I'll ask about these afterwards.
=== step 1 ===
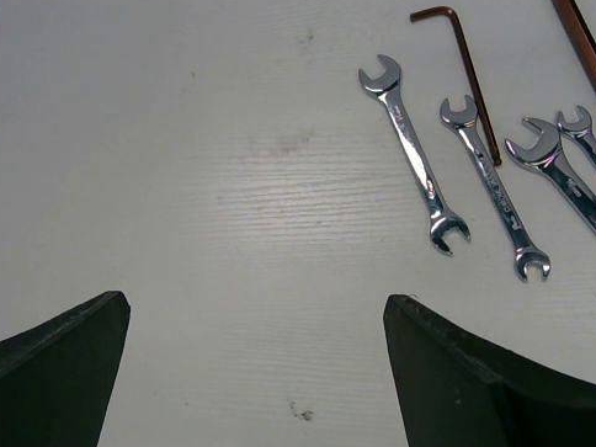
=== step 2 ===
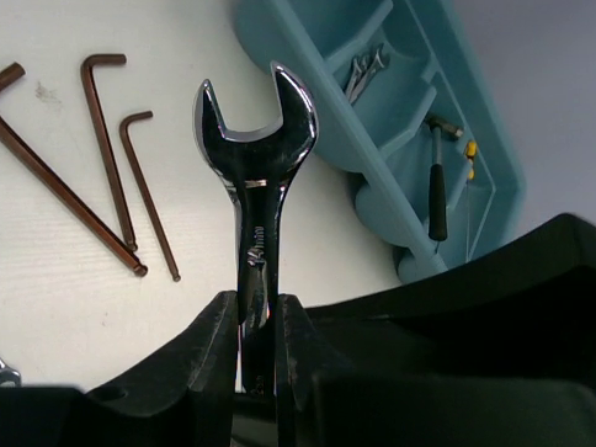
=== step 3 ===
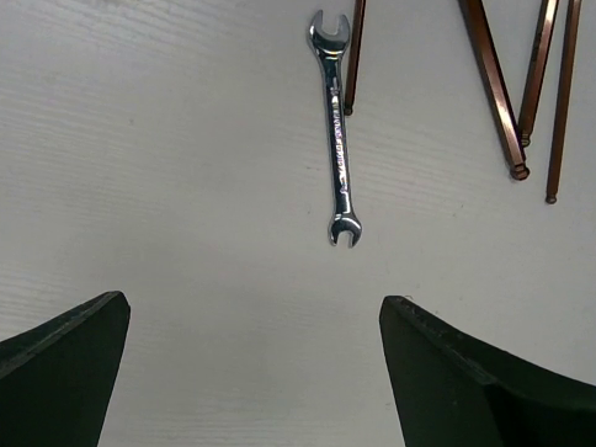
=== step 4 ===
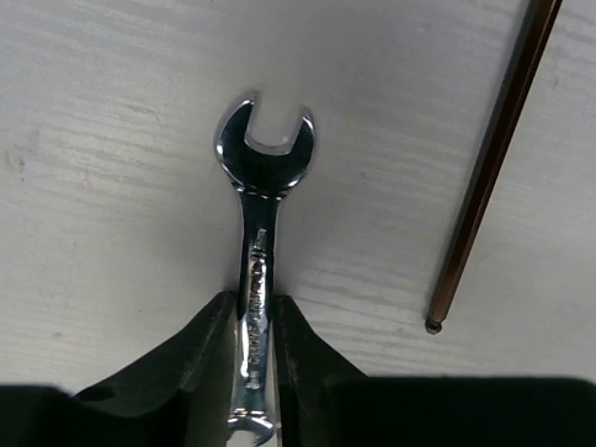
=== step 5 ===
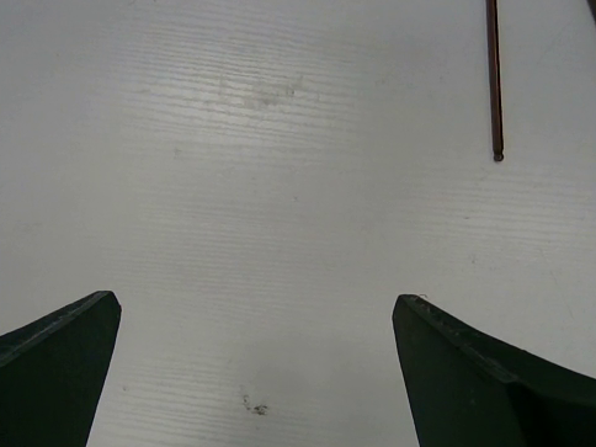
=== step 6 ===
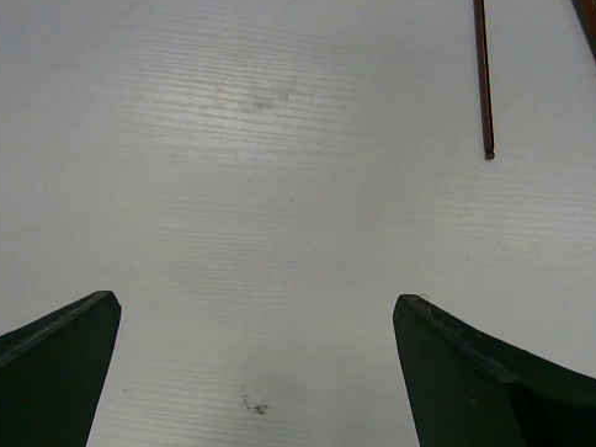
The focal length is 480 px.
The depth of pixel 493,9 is 0.300 meters.
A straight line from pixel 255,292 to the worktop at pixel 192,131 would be 0.105 meters long.
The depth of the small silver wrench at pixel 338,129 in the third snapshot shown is 0.284 meters.
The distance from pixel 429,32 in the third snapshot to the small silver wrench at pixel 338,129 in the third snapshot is 0.079 meters.
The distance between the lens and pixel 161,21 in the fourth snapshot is 0.104 meters.
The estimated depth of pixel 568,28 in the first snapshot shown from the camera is 0.336 meters.
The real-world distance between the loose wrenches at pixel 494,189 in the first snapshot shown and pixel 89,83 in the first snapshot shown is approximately 0.326 meters.
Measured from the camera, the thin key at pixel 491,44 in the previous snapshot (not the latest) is 0.291 meters away.
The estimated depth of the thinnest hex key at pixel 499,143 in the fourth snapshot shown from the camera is 0.121 meters.
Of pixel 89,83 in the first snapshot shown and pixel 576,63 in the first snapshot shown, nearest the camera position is pixel 576,63 in the first snapshot shown.
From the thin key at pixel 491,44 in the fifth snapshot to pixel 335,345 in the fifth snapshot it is 0.199 meters.
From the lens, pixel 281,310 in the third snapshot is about 0.297 meters away.
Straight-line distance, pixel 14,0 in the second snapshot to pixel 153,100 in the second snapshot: 0.121 meters.
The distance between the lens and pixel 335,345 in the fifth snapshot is 0.288 meters.
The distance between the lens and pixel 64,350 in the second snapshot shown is 0.338 meters.
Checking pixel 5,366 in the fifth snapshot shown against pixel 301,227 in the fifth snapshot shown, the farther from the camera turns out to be pixel 301,227 in the fifth snapshot shown.
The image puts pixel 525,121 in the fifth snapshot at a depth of 0.292 meters.
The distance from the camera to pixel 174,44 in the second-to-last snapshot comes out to 0.288 meters.
